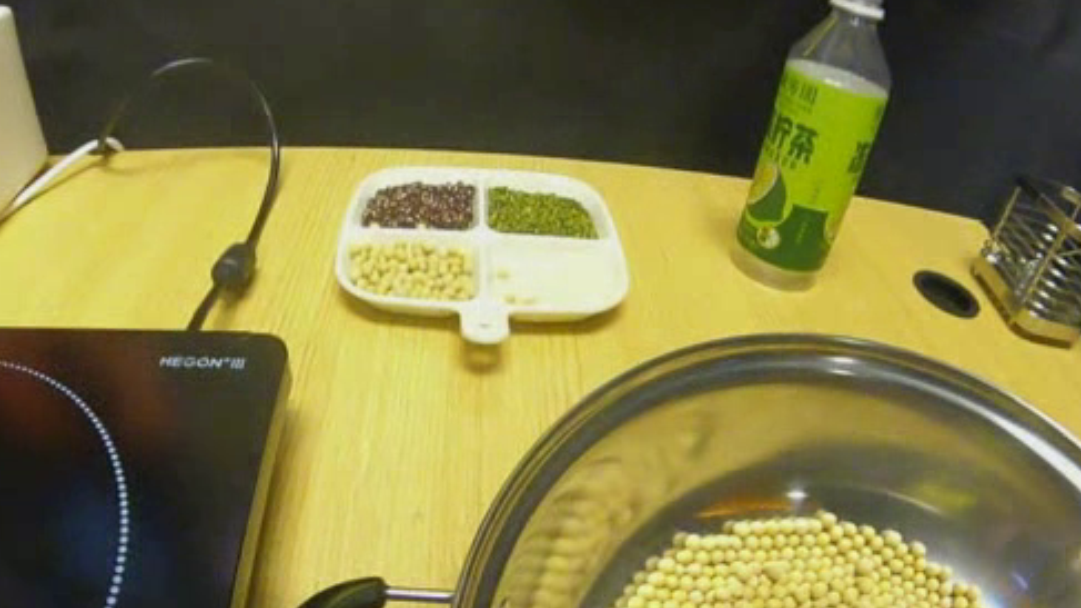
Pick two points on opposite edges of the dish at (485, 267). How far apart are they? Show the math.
True size ≈ 15.2 cm
Edge pixels: (338, 256), (624, 256)
Size in pixels = 624 − 338 = 286 px
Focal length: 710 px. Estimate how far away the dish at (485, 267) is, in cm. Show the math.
Distance from the camera = focal length × true size / size in pixels = 710 × 15.2 / 286 = 37.7 cm
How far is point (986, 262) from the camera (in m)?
0.401
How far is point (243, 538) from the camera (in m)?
0.188
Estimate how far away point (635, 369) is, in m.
0.201
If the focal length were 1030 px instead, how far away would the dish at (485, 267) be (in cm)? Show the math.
Distance from the camera = focal length × true size / size in pixels = 1030 × 15.2 / 286 = 54.7 cm
